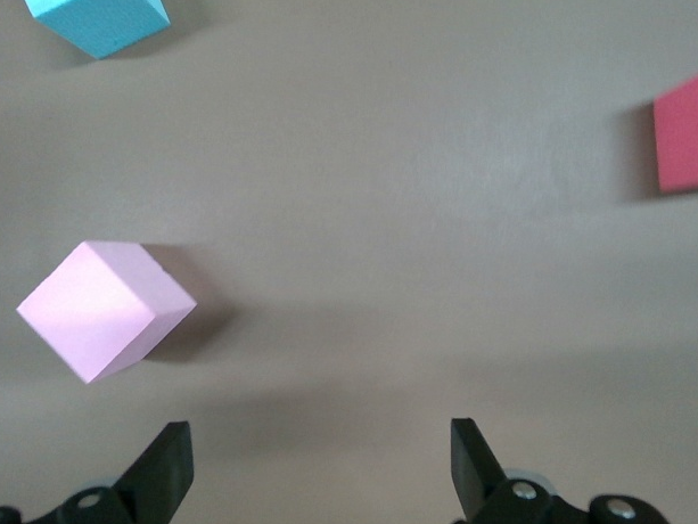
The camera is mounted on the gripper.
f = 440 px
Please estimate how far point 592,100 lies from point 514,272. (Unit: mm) 124
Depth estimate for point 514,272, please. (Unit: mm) 294
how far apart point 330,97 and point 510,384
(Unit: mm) 230
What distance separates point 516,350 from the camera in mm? 296
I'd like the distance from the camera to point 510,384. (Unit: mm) 297
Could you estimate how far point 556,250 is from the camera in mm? 292
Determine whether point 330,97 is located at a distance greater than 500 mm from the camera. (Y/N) N
